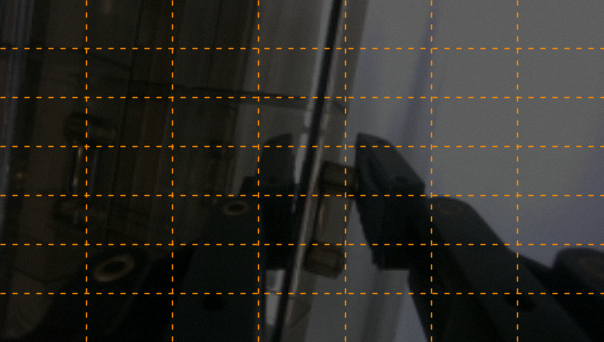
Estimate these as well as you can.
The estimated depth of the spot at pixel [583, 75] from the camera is 12.3cm.
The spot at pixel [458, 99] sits 13.9cm from the camera.
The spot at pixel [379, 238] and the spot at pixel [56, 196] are 9.0cm apart.
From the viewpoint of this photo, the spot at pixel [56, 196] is 8.7cm away.
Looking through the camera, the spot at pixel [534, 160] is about 12.9cm away.
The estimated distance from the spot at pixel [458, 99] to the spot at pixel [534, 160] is 4.0cm.
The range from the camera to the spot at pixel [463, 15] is 13.8cm.
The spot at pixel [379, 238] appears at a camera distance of 7.8cm.
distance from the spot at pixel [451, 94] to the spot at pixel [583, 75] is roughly 4.8cm
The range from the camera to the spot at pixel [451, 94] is 14.0cm.
